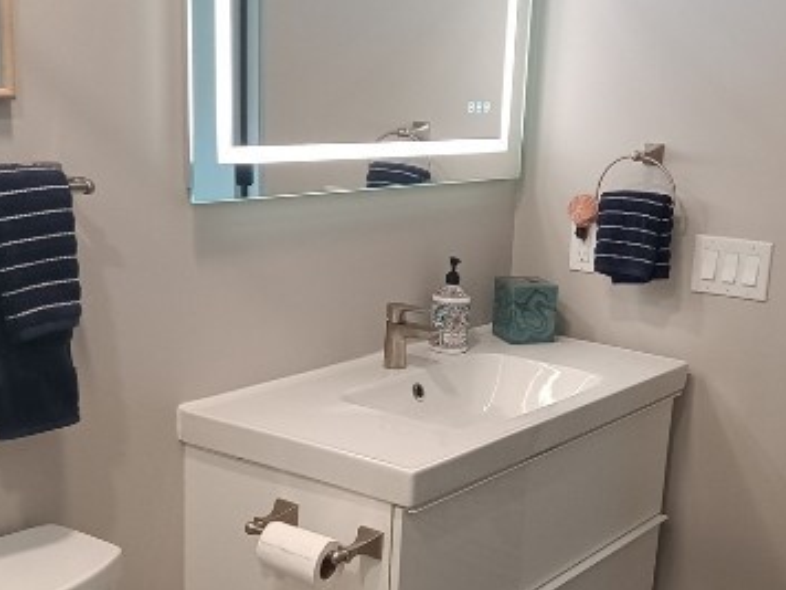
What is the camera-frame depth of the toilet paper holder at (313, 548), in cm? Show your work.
Opposite edges: (251, 518), (378, 560)
True size across the line of sight ≈ 20.3 cm
Size in the image = √((378 - 251)² + (560 - 518)²) = 134 px
Focal length ≈ 1230 px
Distance from the camera = focal length · true size / size in the image = 1230 · 20.3 / 134 = 186.3 cm
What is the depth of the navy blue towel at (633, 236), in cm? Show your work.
Opposite edges: (633, 189), (633, 285)
True size across the line of sight ≈ 20.0 cm
Size in the image = 285 - 189 = 96 px
Distance from the camera = focal length · true size / size in the image = 1230 · 20.0 / 96 = 256.2 cm
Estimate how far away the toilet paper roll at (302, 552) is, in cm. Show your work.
Opposite edges: (256, 546), (333, 573)
True size across the line of sight ≈ 12.4 cm
Size in the image = √((333 - 256)² + (573 - 546)²) = 82 px
Distance from the camera = focal length · true size / size in the image = 1230 · 12.4 / 82 = 186.0 cm
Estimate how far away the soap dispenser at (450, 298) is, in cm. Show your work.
Opposite edges: (452, 256), (448, 351)
True size across the line of sight ≈ 19.5 cm
Size in the image = √((452 - 448)² + (351 - 256)²) = 95 px
Distance from the camera = focal length · true size / size in the image = 1230 · 19.5 / 95 = 252.5 cm
